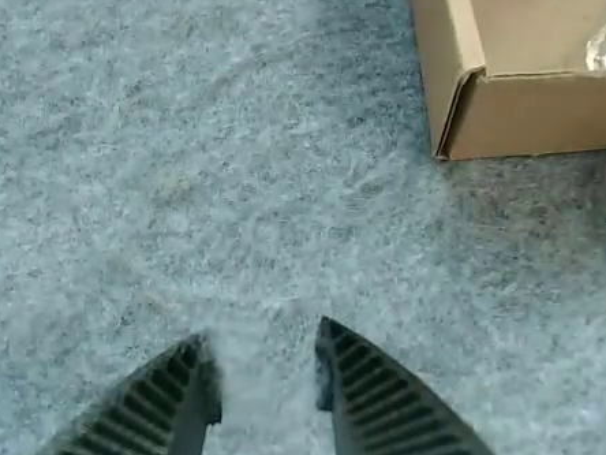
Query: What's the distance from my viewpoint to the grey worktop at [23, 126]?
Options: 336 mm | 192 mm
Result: 192 mm
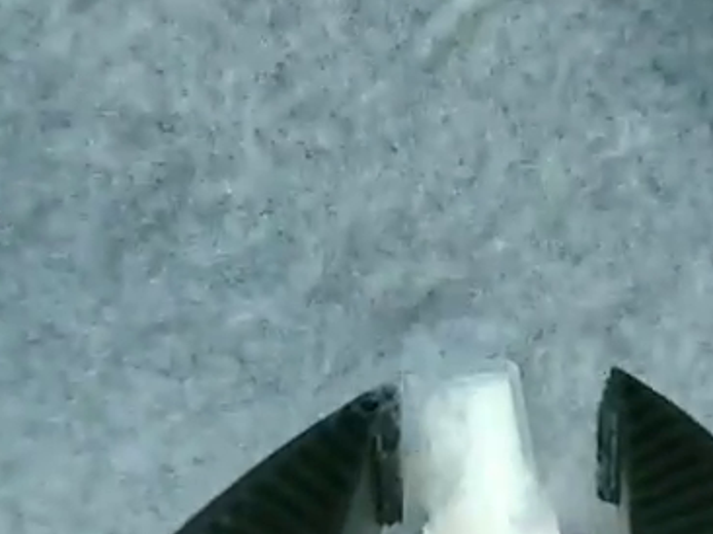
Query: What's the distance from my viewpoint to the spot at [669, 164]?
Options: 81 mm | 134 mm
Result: 134 mm
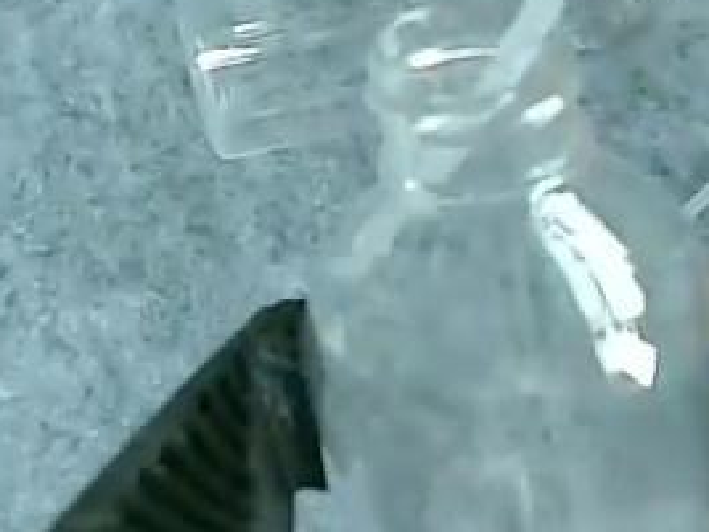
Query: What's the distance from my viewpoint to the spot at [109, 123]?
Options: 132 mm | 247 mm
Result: 247 mm
